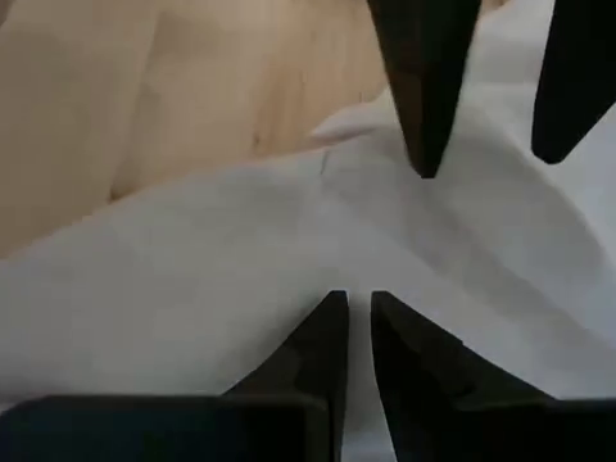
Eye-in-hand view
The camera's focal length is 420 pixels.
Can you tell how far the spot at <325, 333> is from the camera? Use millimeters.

78mm

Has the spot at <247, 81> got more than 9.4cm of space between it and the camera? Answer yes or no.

yes

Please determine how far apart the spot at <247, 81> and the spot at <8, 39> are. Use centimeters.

8.5cm

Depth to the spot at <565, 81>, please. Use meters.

0.123m

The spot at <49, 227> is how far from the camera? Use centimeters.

12.4cm

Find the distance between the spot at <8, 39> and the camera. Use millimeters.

145mm

